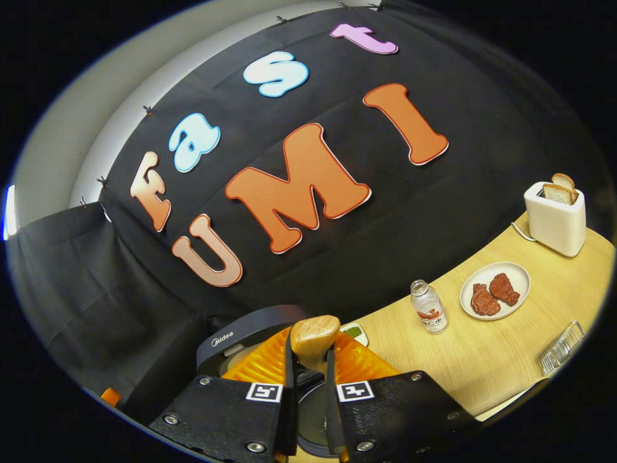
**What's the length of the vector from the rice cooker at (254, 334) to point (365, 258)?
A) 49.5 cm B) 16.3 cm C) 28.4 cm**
A) 49.5 cm

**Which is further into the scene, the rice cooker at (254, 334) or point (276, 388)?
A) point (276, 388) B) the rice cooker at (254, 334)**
B) the rice cooker at (254, 334)

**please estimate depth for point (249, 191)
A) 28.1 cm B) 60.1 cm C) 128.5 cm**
B) 60.1 cm

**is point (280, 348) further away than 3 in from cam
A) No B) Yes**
B) Yes

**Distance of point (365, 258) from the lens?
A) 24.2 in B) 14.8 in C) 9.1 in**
A) 24.2 in

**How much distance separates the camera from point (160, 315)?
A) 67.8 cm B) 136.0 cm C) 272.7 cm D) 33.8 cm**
A) 67.8 cm

